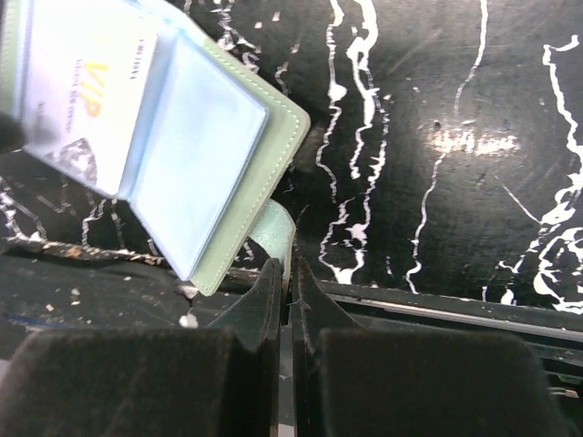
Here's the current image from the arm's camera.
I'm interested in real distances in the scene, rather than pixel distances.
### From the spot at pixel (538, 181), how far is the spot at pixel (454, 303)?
2.9 in

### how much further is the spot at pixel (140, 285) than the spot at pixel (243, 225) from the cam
3.5 in

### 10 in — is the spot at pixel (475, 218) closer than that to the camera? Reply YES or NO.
YES

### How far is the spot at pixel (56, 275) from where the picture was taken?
10.1 in

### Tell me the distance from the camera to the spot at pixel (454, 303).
7.5 in

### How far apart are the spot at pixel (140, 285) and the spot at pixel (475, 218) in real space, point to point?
8.3 in

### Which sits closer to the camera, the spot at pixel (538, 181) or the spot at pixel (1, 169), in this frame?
the spot at pixel (538, 181)

